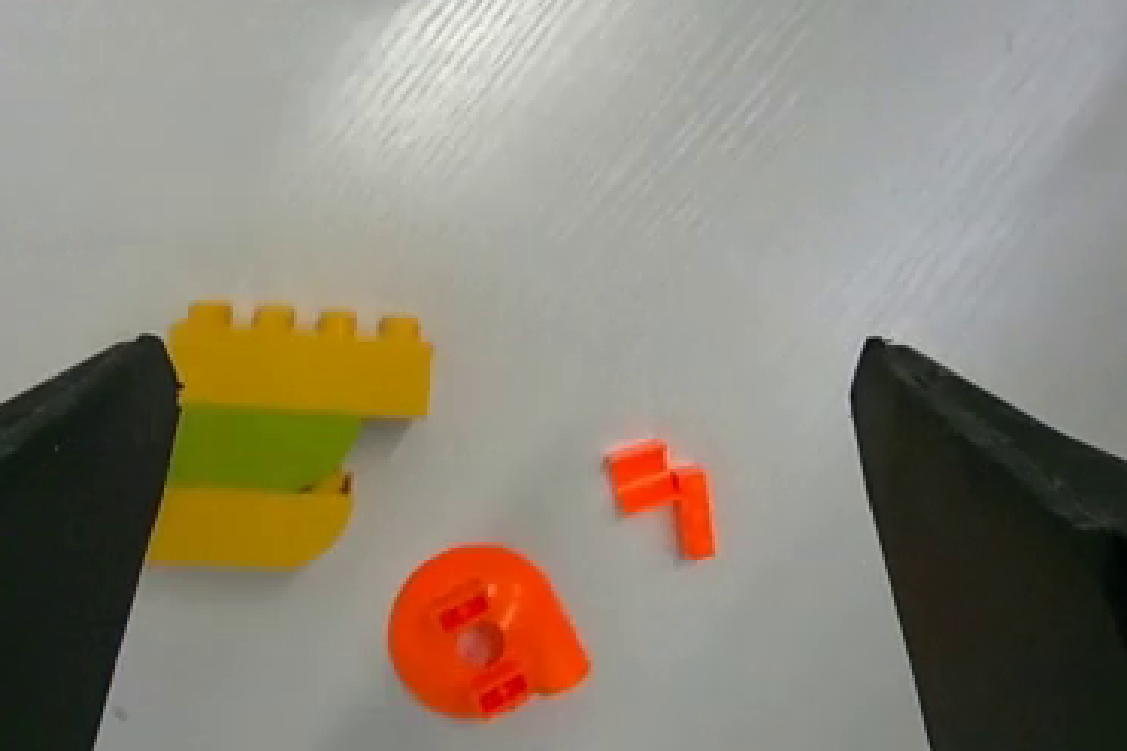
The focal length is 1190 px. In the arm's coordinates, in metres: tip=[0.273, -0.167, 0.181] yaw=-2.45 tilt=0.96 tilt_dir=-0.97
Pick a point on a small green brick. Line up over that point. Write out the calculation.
Small green brick: at (225, 446)
Where the gripper would land: (450, 345)
Error right in the image: about -0.055 m
Error up in the image: about -0.024 m
Image right, in the arm's axes = (cos(yaw), sin(yaw)) = (cos(-2.45), sin(-2.45)) = (-0.770, -0.638)
Image up, in the arm's axes = (-sin(yaw), cos(yaw)) = (0.638, -0.770)
Move = error right * image right + error up * image up = -0.055 * (-0.770, -0.638) + (-0.024) * (0.638, -0.770) = (0.027, 0.054) m
Goal = tip + move = (0.273, -0.167) + (0.027, 0.054) = (0.300, -0.113) m
Distance to move = sqrt(0.027^2 + 0.054^2) = 0.060 m
Lined up before moving (within 0.02 m)? 0.060 >= 0.02, so no
